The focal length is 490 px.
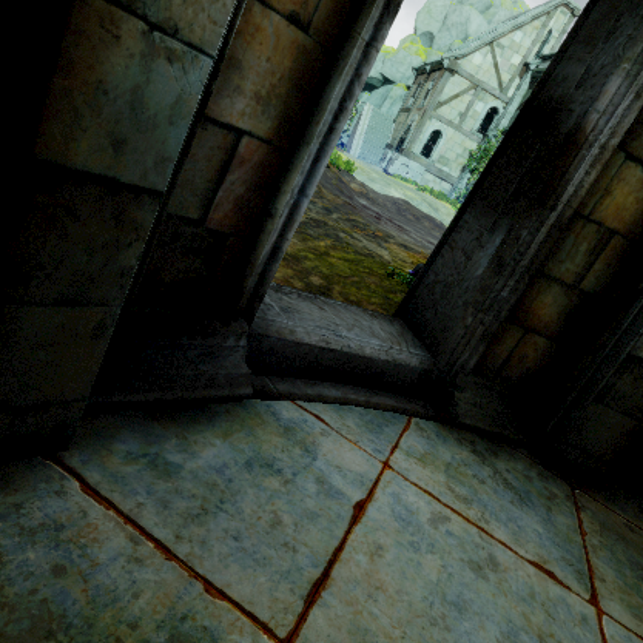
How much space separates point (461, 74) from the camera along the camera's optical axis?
28.9m

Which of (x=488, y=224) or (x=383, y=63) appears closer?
(x=488, y=224)

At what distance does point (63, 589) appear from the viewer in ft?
4.27

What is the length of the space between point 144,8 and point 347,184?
37.2 feet

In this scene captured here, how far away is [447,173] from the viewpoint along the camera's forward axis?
30967 mm

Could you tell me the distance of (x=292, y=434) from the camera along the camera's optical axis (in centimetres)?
231

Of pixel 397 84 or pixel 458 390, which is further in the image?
pixel 397 84

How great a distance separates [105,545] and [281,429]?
97 cm

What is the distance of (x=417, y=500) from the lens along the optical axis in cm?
229

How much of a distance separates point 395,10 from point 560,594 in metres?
2.57

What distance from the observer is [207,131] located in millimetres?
1788

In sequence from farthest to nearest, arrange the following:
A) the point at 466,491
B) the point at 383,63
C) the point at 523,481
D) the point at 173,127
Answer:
the point at 383,63 → the point at 523,481 → the point at 466,491 → the point at 173,127

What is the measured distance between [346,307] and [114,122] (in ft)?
7.82

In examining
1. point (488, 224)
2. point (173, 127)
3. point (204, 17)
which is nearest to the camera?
point (204, 17)

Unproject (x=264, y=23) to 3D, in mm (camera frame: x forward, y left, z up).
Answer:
(1686, 191, 1025)

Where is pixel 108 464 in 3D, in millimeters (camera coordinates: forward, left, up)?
(1704, 702, -476)

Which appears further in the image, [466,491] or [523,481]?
[523,481]

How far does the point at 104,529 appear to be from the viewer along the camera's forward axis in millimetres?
1491

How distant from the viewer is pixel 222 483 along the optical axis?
1854 millimetres

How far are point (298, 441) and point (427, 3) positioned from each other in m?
53.1

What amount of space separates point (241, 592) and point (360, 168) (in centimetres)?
1635

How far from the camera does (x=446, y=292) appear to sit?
3.38 m

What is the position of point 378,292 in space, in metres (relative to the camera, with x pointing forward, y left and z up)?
(5.35, -0.64, 0.32)
